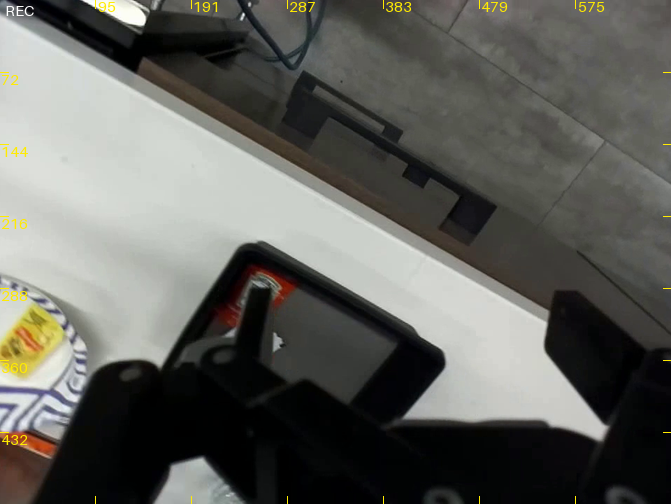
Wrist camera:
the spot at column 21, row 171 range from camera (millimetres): 355
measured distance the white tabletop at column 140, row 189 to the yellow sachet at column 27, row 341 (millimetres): 162
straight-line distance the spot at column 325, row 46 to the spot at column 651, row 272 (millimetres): 1010
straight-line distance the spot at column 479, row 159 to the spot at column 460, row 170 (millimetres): 49
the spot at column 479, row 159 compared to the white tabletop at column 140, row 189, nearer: white tabletop at column 140, row 189
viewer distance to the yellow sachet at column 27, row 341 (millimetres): 401
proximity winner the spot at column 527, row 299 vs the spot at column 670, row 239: spot at column 527, row 299
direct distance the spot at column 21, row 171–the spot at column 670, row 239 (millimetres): 1454
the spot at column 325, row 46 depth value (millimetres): 1140
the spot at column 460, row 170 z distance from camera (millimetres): 1257
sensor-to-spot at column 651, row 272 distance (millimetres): 1376
